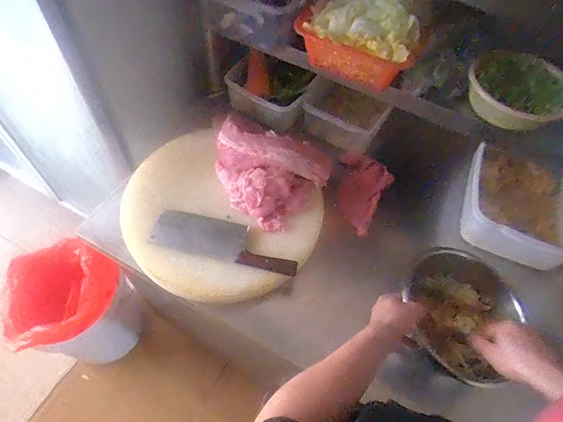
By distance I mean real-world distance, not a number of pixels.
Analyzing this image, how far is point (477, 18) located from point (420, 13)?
11.1 cm

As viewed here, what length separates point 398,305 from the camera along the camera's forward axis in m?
0.569

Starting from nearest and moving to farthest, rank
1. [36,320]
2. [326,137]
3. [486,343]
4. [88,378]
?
[486,343] < [326,137] < [36,320] < [88,378]

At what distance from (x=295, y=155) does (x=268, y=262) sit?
236mm

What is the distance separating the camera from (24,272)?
1.095m

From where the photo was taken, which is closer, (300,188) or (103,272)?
(300,188)

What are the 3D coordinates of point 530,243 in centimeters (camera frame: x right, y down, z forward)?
(47.8, 6.3, 71.8)

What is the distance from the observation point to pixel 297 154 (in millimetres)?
789

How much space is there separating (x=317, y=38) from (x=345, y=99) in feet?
0.571

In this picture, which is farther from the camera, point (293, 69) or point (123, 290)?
point (123, 290)

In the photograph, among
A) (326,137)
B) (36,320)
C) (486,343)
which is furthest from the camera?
(36,320)

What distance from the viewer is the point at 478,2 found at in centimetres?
54.9

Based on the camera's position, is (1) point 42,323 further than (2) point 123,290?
No

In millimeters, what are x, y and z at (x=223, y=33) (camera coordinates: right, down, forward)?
(-125, -380, 798)

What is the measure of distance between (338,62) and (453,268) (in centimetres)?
43.6

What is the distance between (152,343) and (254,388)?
1.346ft

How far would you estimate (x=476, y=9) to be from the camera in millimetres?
573

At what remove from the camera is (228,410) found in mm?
1362

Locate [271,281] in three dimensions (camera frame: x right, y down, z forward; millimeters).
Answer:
(-18, 132, 698)

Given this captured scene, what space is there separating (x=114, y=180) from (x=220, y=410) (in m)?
0.902

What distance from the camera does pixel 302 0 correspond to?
0.655 meters

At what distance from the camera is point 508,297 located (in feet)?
2.187

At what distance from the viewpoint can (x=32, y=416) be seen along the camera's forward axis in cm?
120.8
